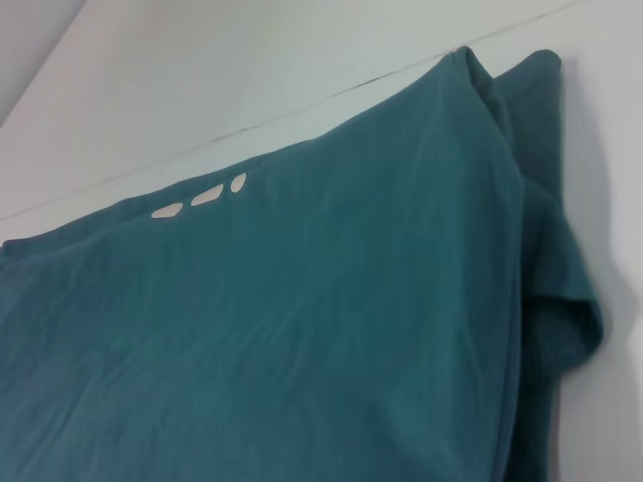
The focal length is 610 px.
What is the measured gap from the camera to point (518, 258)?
0.815 ft

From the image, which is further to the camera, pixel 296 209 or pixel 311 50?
pixel 311 50

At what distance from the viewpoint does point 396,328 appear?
0.270 metres

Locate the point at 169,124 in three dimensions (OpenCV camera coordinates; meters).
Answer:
(-0.148, -0.113, 0.574)

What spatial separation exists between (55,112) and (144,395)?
1.959 ft

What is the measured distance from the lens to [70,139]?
71.7cm

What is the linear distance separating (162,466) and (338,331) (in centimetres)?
11.2

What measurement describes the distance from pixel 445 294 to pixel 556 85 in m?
0.126

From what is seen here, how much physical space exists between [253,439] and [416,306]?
0.316 feet

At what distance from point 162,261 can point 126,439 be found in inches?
5.26

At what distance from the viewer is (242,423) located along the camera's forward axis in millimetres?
290

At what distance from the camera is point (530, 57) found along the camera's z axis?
32.3 centimetres

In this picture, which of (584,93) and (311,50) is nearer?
(584,93)

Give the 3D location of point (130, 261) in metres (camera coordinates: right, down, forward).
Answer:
(-0.145, 0.013, 0.452)

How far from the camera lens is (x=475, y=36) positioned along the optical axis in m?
0.378

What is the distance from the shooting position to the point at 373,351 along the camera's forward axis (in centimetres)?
27.0

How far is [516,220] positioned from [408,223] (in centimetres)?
6.1

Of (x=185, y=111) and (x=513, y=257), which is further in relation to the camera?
(x=185, y=111)

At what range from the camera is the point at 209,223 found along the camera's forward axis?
42.3cm

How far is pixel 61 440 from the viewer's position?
0.363 meters

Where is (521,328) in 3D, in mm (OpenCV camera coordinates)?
(76, 33, 240)

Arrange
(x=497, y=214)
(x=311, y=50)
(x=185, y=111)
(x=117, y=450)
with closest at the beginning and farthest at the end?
(x=497, y=214) < (x=117, y=450) < (x=311, y=50) < (x=185, y=111)

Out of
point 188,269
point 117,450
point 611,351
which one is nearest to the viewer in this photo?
point 611,351
